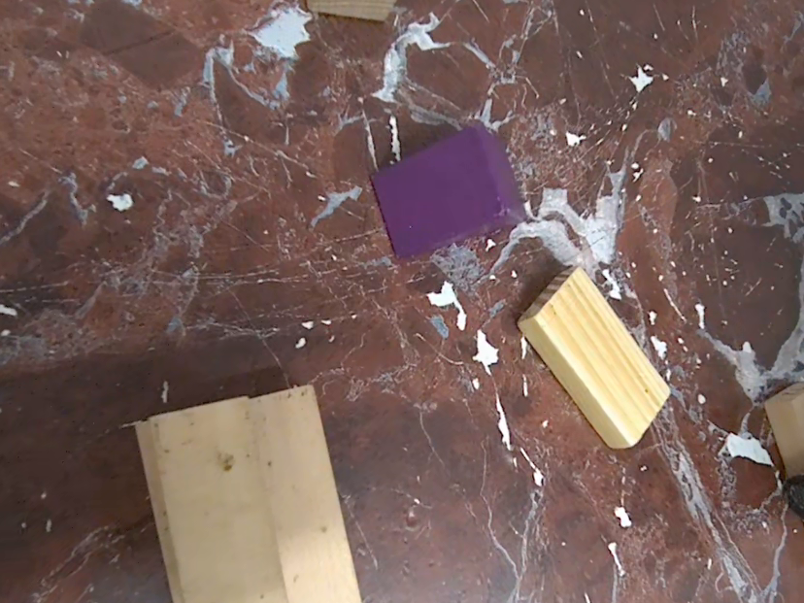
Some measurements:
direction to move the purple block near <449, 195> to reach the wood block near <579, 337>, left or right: right
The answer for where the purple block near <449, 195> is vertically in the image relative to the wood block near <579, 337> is up.
